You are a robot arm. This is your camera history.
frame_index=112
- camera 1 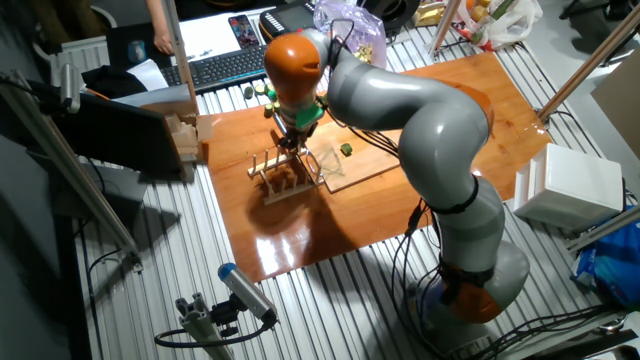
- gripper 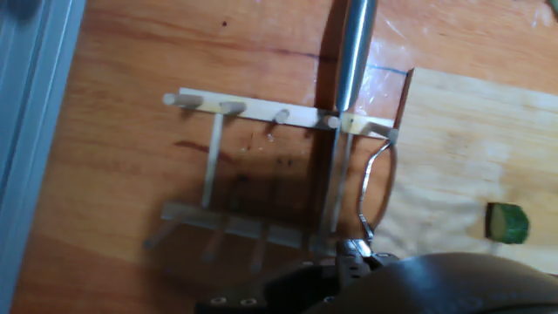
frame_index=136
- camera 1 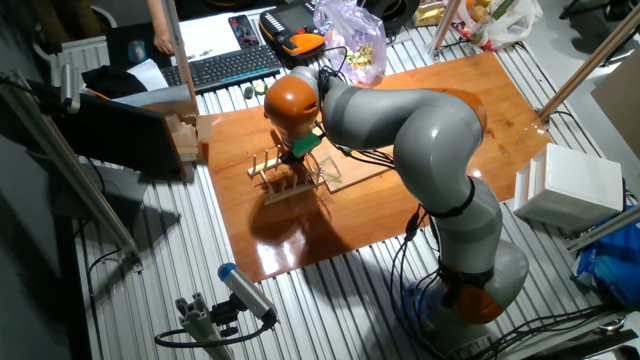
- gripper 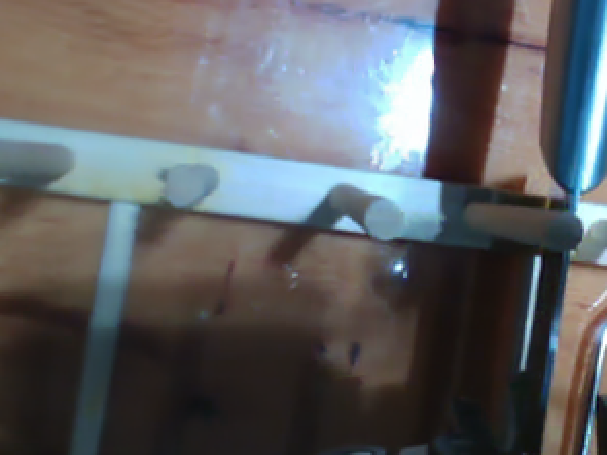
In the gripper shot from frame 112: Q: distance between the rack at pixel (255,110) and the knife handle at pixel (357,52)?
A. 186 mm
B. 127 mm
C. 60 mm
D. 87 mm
B
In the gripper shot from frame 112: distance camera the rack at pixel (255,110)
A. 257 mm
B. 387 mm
B
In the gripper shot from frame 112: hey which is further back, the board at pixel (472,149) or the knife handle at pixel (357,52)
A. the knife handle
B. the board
B
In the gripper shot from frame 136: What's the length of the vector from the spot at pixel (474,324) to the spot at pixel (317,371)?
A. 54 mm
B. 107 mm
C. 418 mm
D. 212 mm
A
